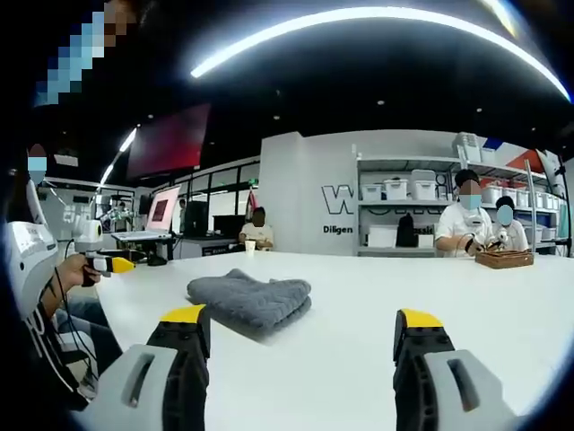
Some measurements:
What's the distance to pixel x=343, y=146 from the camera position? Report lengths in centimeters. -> 296.7 centimeters.
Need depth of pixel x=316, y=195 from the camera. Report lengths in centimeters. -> Close to 310.1 centimeters.
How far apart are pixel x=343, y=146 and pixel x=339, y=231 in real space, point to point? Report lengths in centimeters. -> My estimate is 142.9 centimeters.
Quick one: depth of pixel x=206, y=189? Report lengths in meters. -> It's roughly 4.759 meters from the lens.
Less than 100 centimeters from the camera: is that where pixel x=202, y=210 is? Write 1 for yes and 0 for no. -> 0
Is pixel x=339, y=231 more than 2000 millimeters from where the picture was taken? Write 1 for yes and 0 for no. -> 1
